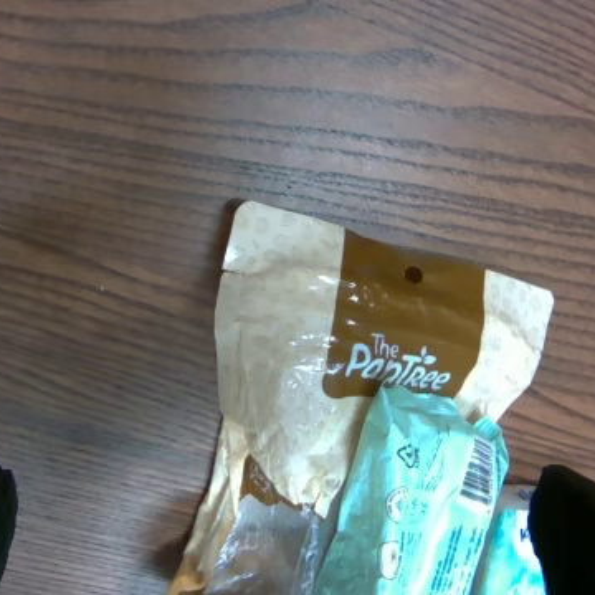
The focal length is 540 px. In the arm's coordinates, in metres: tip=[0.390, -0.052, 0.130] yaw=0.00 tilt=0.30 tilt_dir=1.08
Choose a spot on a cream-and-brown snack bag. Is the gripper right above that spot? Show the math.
Cream-and-brown snack bag: pixel (352, 314)
Where the gripper would land: (223, 335)
Error right in the image ≈ 0.048 m
Error up in the image ≈ 0.008 m
Image right, in the arm's axes = (cos(yaw), sin(yaw)) = (cos(0.00), sin(0.00)) = (1.000, 0.000)
Image up, in the arm's axes = (-sin(yaw), cos(yaw)) = (0.000, 1.000)
Move = error right · image right + error up · image up = 0.048 · (1.000, 0.000) + 0.008 · (0.000, 1.000) = (0.048, 0.008) m
Goal = tip + move = (0.390, -0.052) + (0.048, 0.008) = (0.438, -0.044) m
Length of the move = √(0.048² + 0.008²) = 0.049 m
Lined up (within 0.02 m)? 0.049 ≥ 0.02, so no
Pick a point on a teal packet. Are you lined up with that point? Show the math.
Teal packet: pixel (428, 470)
Where the gripper would land: (223, 335)
Error right in the image ≈ 0.076 m
Error up in the image ≈ -0.049 m
Image right, in the arm's axes = (cos(yaw), sin(yaw)) = (cos(0.00), sin(0.00)) = (1.000, 0.000)
Image up, in the arm's axes = (-sin(yaw), cos(yaw)) = (0.000, 1.000)
Move = error right · image right + error up · image up = 0.076 · (1.000, 0.000) + (-0.049) · (0.000, 1.000) = (0.076, -0.049) m
Goal = tip + move = (0.390, -0.052) + (0.076, -0.049) = (0.466, -0.101) m
Length of the move = √(0.076² + (-0.049)²) = 0.090 m
Lined up (within 0.02 m)? 0.090 ≥ 0.02, so no
